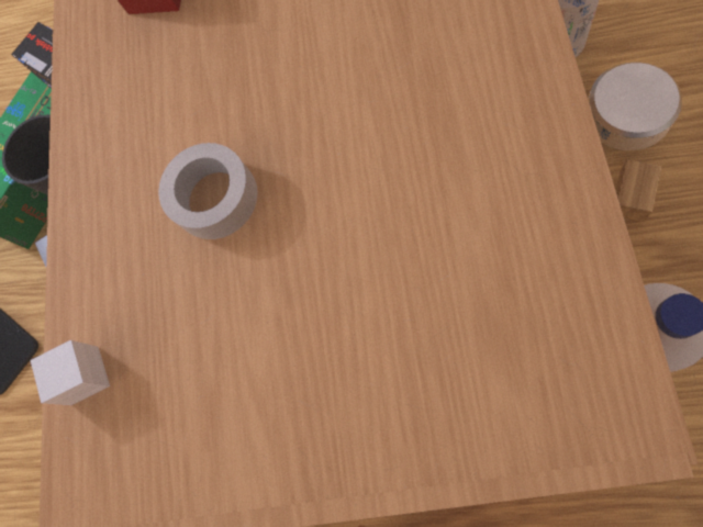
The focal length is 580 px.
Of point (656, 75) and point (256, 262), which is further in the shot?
point (656, 75)

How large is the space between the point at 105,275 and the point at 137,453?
10.1 centimetres

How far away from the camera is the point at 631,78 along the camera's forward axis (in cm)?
57.3

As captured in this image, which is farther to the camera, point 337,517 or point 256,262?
point 256,262

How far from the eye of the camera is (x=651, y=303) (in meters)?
0.425

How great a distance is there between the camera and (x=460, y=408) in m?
0.273

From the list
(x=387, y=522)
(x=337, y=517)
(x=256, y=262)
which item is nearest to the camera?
(x=337, y=517)

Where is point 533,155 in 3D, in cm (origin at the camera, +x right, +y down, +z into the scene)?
(9.5, -5.6, 30.2)

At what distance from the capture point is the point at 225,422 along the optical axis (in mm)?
291

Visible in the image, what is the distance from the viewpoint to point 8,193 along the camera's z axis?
2.065 ft

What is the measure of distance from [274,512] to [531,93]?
25.1 cm

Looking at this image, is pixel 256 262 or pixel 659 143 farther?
pixel 659 143

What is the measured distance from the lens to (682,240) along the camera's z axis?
554 millimetres

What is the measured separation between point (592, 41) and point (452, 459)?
538 millimetres

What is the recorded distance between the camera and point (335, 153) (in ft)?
1.059

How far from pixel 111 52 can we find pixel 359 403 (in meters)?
0.274

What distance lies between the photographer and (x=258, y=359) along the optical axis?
0.297 m

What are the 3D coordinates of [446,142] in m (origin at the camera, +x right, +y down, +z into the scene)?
(0.051, -0.066, 0.313)

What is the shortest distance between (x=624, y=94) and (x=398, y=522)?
464 mm

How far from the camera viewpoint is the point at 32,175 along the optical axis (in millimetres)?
616

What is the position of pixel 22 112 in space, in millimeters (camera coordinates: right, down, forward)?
(-371, -170, 652)

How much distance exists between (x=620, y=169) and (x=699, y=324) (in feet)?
0.778

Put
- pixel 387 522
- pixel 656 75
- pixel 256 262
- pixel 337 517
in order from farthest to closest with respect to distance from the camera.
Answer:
pixel 656 75 → pixel 387 522 → pixel 256 262 → pixel 337 517
